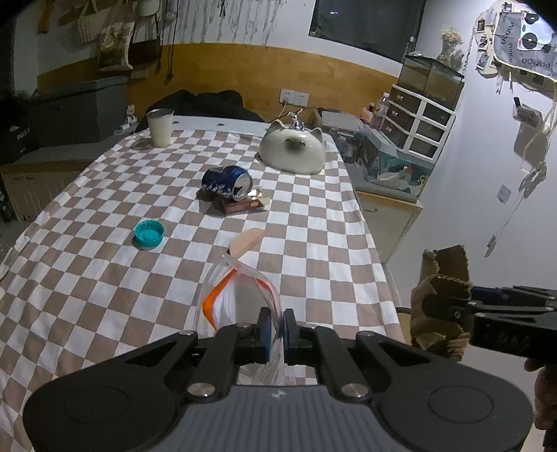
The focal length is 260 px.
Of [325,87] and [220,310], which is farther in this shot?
[325,87]

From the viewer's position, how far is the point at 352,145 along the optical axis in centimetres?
122.5

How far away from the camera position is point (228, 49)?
3.794 ft

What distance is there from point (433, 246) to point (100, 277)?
1235mm

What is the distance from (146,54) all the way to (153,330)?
5.456 feet

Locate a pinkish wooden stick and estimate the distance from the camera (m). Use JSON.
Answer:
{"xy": [246, 241], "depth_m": 0.414}

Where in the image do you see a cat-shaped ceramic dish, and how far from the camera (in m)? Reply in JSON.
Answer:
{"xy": [292, 149], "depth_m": 0.603}

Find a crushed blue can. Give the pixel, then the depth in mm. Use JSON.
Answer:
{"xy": [227, 182], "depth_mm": 444}

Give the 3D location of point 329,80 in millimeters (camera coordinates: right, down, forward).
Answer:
(306, -1034, 1278)

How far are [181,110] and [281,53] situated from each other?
687 mm

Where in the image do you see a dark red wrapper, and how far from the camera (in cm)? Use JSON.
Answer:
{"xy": [243, 206], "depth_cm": 48.2}

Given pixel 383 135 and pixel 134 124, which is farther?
pixel 134 124

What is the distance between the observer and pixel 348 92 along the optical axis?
1.318m

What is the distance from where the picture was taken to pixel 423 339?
190 millimetres

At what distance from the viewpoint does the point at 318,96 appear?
135.3 cm

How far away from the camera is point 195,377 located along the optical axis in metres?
0.064

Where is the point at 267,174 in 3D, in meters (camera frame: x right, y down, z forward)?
(-0.025, -0.194, 0.616)

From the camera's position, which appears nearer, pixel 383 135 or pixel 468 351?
pixel 468 351

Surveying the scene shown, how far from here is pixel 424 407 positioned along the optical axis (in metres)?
0.047

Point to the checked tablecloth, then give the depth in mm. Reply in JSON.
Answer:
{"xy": [104, 278], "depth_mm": 325}

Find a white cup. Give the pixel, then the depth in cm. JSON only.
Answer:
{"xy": [159, 126], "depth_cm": 62.1}

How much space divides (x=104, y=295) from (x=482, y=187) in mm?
1164

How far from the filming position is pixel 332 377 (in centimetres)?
6.5
